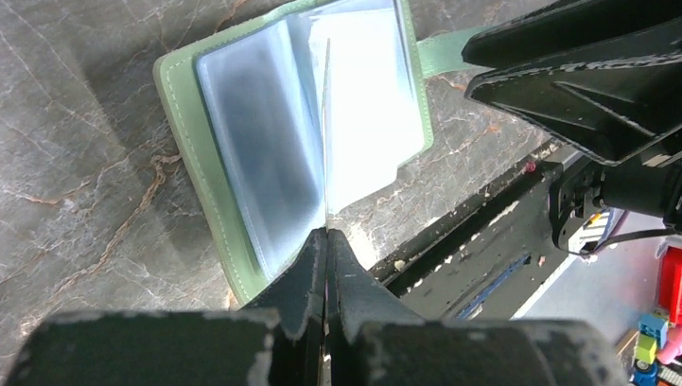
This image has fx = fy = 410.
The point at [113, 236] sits 15.7cm from the camera.
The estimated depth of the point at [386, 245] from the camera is 25.8cm.
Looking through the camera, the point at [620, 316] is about 61.7cm away.
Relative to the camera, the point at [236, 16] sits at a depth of 16.8cm.
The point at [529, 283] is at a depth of 39.1cm.
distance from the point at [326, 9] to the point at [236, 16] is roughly 4.1cm
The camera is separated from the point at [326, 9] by 18.4cm.
